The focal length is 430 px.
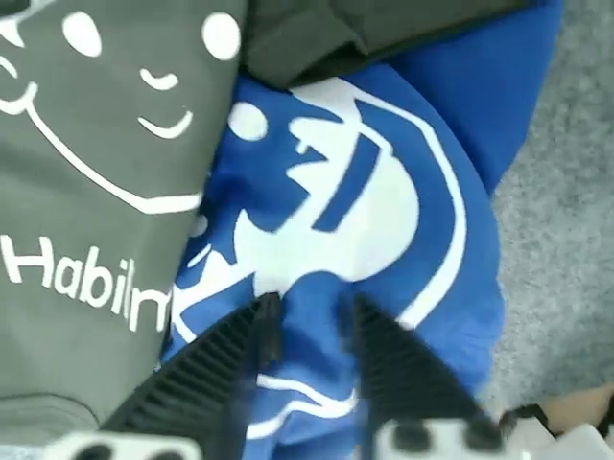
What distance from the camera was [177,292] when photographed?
128 millimetres

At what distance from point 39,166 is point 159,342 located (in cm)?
7.0

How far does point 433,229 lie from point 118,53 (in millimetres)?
101

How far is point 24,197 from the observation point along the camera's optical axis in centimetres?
14.5

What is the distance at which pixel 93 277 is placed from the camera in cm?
14.4

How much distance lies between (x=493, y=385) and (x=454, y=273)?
123 millimetres

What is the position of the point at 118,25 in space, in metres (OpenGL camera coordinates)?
(-0.051, 0.056, -0.118)

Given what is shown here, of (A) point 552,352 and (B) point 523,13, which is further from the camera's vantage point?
(A) point 552,352

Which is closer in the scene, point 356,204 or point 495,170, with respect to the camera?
point 356,204

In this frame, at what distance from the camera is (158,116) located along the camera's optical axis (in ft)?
0.411

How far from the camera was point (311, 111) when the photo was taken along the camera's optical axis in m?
0.123

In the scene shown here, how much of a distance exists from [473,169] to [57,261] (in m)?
0.143

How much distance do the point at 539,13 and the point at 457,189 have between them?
62mm

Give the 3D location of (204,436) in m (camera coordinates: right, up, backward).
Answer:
(-0.019, -0.038, -0.080)

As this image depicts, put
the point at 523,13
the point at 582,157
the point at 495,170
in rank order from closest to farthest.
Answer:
the point at 523,13, the point at 495,170, the point at 582,157

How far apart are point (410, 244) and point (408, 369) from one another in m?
0.039

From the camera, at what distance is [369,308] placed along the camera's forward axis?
4.64 inches

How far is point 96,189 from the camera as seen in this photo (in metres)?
0.140

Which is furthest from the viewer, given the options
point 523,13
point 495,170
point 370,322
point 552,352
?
point 552,352

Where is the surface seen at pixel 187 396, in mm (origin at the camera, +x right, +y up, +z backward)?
(-24, -34, -89)

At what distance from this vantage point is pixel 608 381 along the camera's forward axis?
0.217 metres

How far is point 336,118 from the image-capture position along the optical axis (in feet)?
0.403

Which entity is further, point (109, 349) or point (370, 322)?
point (109, 349)
